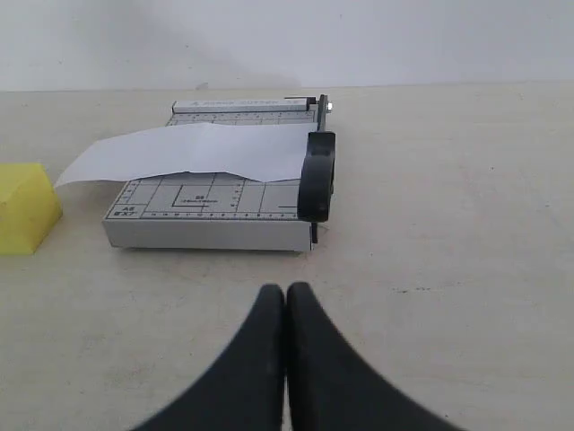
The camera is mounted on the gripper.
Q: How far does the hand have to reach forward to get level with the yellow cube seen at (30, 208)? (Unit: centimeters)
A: 27.1
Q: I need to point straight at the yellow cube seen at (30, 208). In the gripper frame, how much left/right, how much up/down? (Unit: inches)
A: left by 8.8, down by 3.1
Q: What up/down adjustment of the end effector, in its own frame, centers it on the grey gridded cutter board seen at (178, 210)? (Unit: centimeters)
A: down by 7.1
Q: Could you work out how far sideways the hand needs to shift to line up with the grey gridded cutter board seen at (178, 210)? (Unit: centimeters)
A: left by 8.9
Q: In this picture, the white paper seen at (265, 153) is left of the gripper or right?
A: left
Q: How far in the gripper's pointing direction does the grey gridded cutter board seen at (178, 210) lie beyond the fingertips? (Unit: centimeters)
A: 24.9
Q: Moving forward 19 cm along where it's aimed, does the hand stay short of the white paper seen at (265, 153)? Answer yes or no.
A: Yes
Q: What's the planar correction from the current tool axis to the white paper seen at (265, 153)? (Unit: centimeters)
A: left by 1.6, down by 4.1
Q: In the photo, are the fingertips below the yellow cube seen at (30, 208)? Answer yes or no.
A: Yes
